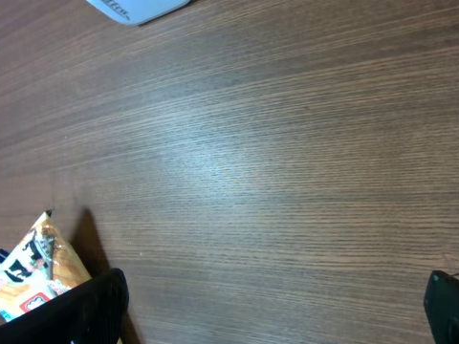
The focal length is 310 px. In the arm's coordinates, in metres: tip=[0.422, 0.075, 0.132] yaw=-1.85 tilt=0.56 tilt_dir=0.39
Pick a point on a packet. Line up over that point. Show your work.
Packet: pixel (32, 273)
Spot straight below the gripper: (348, 218)
Offset right in the picture ≈ -0.302 m
Offset up in the picture ≈ -0.067 m
Picture right, in the arm's axes = (cos(yaw), sin(yaw)) = (cos(-1.85), sin(-1.85)) = (-0.276, -0.961)
Picture up, in the arm's axes = (-sin(yaw), cos(yaw)) = (0.961, -0.276)
Move = offset right * picture right + offset up * picture up = -0.302 * (-0.276, -0.961) + (-0.067) * (0.961, -0.276) = (0.019, 0.309) m
New position = tip + move = (0.422, 0.075) + (0.019, 0.309) = (0.441, 0.384) m
Distance to move = sqrt(0.019^2 + 0.309^2) = 0.310 m
Lined up before moving (within 0.02 m)? 0.310 >= 0.02, so no
